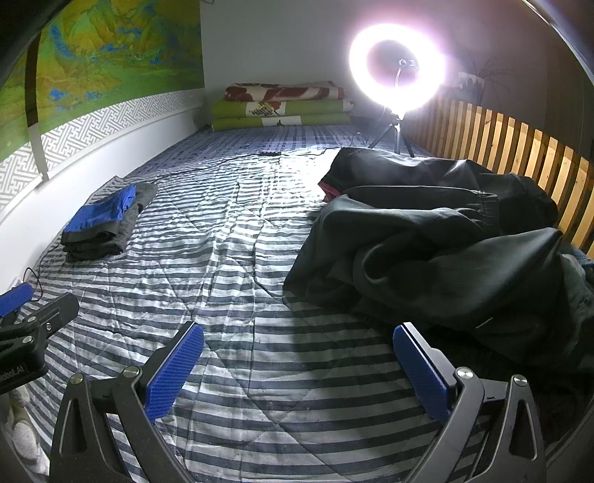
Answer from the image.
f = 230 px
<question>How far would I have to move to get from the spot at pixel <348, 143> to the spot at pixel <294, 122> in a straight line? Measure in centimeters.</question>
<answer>59.1 centimeters</answer>
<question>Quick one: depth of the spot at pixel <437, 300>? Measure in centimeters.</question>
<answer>16.9 centimeters</answer>
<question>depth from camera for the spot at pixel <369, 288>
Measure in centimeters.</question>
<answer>20.2 centimeters</answer>
